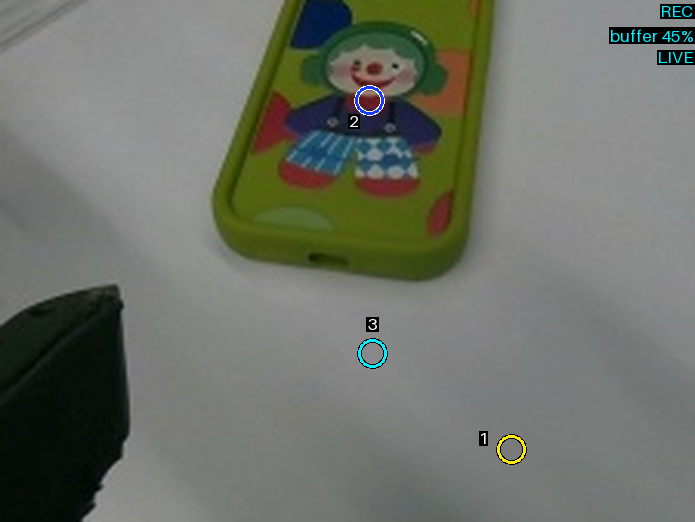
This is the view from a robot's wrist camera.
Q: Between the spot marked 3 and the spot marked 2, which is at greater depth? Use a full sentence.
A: Of the spot marked 3 and the spot marked 2, the more remote from the camera is the spot marked 2.
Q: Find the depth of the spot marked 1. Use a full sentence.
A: As far as I can tell, the spot marked 1 is 16.7cm from the camera.
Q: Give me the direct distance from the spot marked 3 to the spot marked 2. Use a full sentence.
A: A string stretched from the spot marked 3 to the spot marked 2 would measure 8.5cm.
